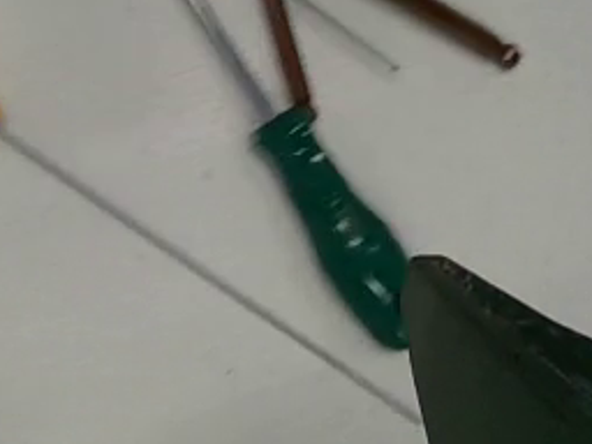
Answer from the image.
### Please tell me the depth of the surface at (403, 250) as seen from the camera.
About 0.34 m from the camera.

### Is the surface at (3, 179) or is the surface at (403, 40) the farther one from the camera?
The farther one is the surface at (403, 40).

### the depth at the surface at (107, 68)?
Somewhere near 0.32 m.

